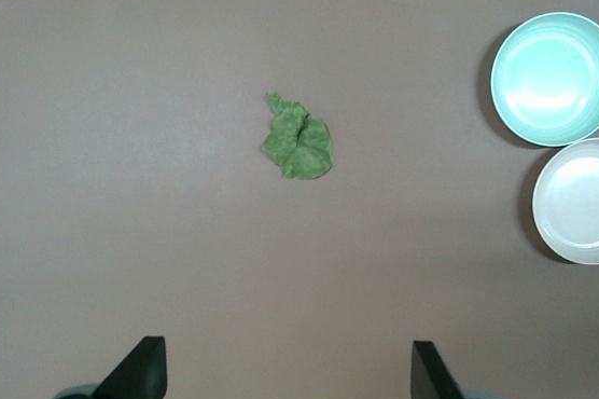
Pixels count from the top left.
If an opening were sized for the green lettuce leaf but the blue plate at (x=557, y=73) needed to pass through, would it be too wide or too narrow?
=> too narrow
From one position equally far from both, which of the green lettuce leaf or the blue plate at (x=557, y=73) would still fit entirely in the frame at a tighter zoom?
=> the green lettuce leaf
